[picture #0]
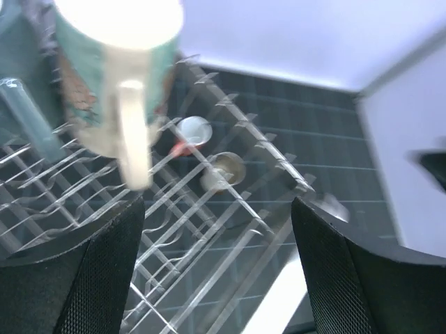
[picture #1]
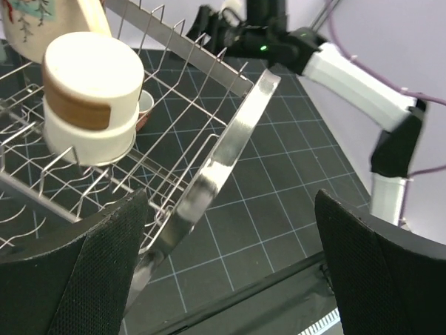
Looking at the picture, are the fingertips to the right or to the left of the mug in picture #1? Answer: Right.
